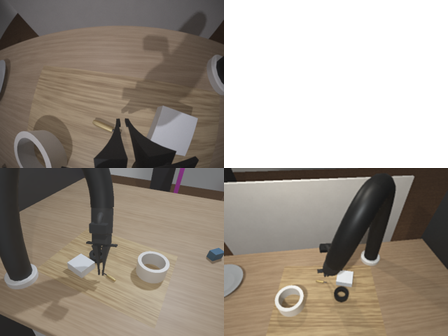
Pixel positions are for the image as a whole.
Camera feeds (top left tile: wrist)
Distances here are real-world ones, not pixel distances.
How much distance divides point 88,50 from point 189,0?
530mm

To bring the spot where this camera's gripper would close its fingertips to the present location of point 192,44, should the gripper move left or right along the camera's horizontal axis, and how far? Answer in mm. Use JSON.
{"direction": "right", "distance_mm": 169}

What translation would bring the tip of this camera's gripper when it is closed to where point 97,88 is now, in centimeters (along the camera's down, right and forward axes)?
(-4.3, -3.8, 3.6)

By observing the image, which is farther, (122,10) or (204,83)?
(122,10)

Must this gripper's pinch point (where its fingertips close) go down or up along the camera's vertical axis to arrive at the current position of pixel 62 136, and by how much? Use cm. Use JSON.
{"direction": "down", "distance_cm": 4.4}

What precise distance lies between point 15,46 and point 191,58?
0.533 metres

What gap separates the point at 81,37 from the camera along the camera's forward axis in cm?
21.9

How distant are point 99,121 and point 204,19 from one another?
0.706 meters

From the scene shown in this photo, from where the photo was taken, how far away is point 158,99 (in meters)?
0.162

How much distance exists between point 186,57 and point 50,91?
0.283 metres

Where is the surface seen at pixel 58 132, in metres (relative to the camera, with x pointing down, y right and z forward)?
(0.087, -0.096, 0.164)

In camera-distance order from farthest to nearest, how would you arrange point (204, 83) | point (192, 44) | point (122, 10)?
point (122, 10), point (192, 44), point (204, 83)

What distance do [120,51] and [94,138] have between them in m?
0.159

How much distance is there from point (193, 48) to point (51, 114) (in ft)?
1.066

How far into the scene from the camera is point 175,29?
508 millimetres

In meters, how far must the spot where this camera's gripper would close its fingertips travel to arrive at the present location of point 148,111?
0.046

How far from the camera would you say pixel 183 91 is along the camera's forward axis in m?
0.160

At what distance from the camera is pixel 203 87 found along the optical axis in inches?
6.14

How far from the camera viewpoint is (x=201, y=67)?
0.548ft

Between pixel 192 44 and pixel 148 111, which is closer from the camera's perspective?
pixel 148 111

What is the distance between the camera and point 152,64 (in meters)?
0.182

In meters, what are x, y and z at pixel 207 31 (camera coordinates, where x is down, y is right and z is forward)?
(-0.331, 0.598, 0.427)

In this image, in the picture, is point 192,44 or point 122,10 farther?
point 122,10

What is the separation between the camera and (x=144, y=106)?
0.162 metres

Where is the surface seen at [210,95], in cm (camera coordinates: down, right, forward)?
(2.2, 19.6, 14.9)

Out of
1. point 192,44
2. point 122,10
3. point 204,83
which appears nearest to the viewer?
point 204,83

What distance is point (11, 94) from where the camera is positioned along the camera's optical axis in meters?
0.204
